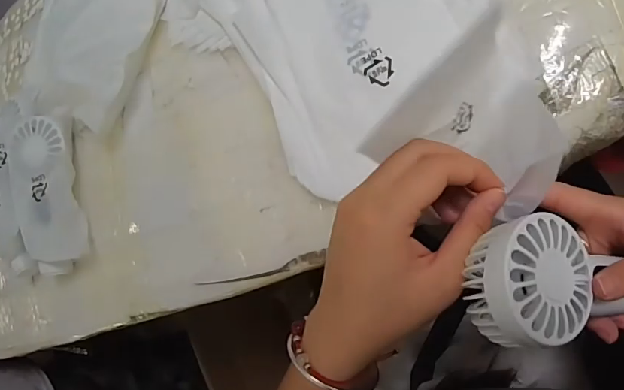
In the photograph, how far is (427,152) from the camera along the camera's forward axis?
22.8cm

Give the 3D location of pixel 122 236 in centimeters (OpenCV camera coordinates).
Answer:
(-16.3, 4.0, 37.2)

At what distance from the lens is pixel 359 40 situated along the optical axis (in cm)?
29.3

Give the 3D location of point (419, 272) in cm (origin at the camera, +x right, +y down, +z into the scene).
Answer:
(5.0, 3.8, 21.5)

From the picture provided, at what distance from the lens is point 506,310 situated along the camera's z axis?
175 millimetres

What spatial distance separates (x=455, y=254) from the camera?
213 millimetres

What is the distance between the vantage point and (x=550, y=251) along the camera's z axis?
188 millimetres

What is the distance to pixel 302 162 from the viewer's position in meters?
0.312

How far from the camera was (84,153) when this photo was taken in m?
0.400

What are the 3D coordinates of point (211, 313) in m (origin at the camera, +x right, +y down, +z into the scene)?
(-0.176, 0.202, 0.758)

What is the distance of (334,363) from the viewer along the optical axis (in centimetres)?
24.6

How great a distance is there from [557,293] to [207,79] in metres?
0.286

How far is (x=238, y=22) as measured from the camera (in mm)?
329
